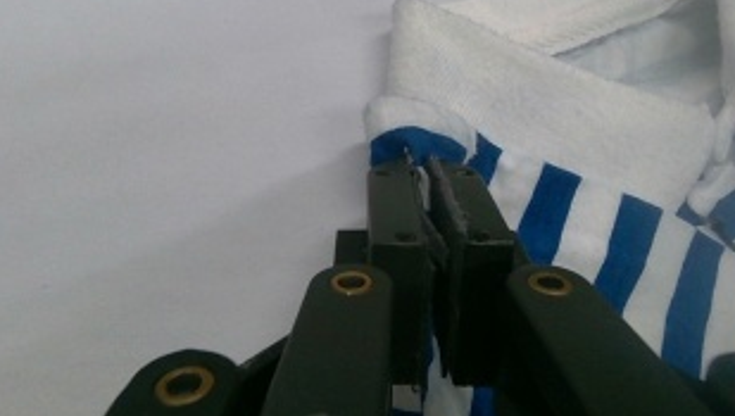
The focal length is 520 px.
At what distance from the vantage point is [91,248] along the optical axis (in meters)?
0.100

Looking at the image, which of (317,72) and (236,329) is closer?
(236,329)

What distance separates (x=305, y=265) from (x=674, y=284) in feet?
0.264

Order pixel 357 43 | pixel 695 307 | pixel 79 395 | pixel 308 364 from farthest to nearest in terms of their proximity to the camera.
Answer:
1. pixel 357 43
2. pixel 695 307
3. pixel 79 395
4. pixel 308 364

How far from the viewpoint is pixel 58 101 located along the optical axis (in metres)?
0.113

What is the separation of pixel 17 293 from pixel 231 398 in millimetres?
62

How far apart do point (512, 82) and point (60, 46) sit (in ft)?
0.349

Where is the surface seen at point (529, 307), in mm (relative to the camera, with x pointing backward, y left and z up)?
(-66, -21, -13)

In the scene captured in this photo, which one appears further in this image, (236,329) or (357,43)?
(357,43)

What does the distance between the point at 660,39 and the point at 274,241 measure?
0.128 m

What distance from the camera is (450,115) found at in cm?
10.2

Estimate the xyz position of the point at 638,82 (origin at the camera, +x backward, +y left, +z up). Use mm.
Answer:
(-149, -79, 37)

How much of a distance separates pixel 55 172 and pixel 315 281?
0.227 feet

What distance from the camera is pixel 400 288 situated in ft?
0.250

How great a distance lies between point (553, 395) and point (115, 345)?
0.246 feet

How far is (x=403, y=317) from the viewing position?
7.7 centimetres

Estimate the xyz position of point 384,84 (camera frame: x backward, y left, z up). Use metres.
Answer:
(-0.133, -0.004, 0.032)

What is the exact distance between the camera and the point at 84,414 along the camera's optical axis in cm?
8.7

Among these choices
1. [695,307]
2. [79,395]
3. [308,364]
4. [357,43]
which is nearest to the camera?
[308,364]

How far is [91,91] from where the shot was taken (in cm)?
11.6

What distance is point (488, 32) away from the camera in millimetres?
121

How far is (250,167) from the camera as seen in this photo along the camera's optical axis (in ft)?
0.377

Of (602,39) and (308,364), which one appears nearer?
(308,364)
